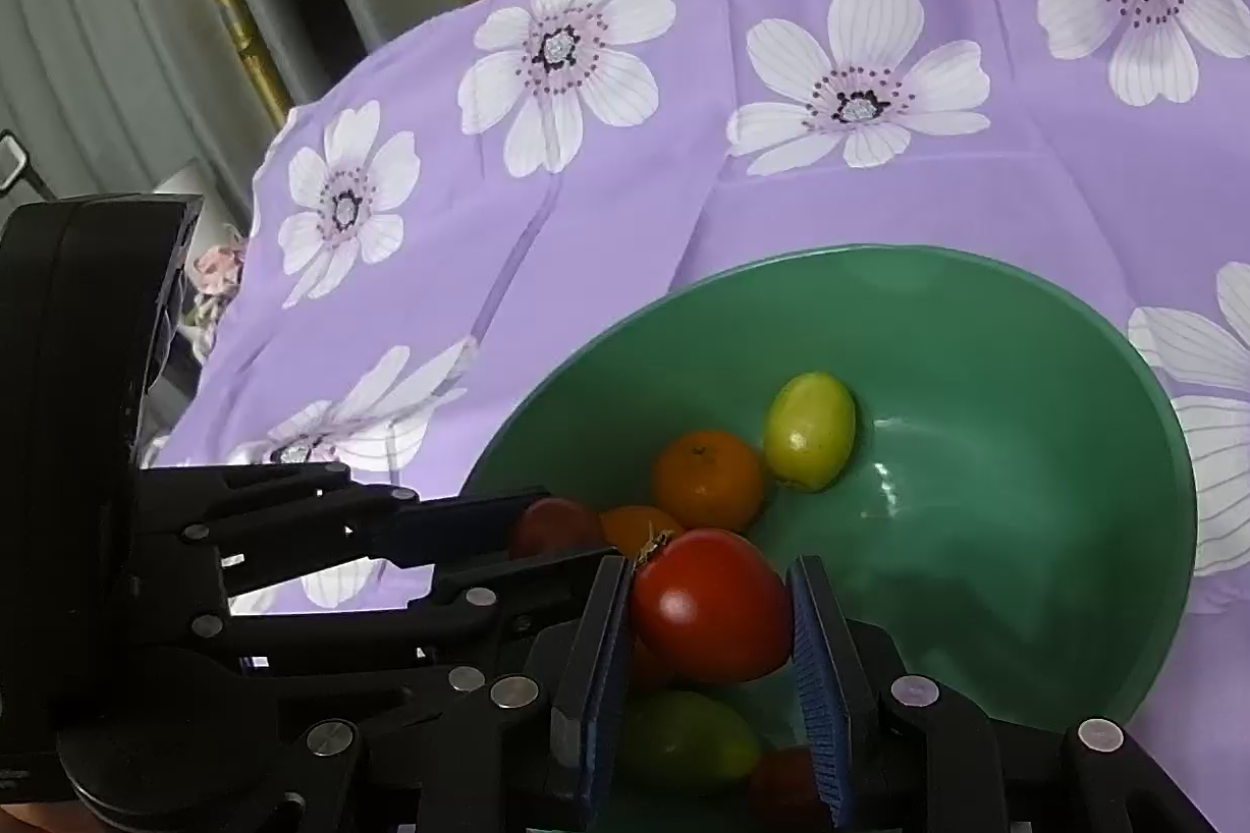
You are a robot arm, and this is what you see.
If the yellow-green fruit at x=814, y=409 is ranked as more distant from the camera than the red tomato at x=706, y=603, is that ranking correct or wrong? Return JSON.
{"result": "correct"}
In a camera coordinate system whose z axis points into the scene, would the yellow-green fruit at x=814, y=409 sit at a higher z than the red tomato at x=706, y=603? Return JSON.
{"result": "yes"}
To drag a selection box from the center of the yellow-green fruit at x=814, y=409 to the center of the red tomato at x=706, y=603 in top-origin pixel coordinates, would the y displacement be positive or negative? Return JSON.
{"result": "positive"}
